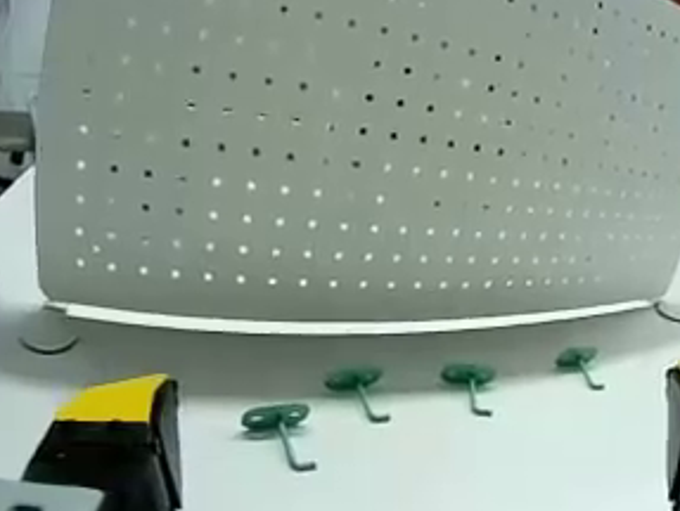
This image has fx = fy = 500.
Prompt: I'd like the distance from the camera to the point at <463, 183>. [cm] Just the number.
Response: 41.2

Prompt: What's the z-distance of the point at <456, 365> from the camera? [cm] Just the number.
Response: 39.5

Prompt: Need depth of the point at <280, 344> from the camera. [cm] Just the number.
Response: 41.1

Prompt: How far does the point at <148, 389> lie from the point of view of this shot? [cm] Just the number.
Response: 11.0

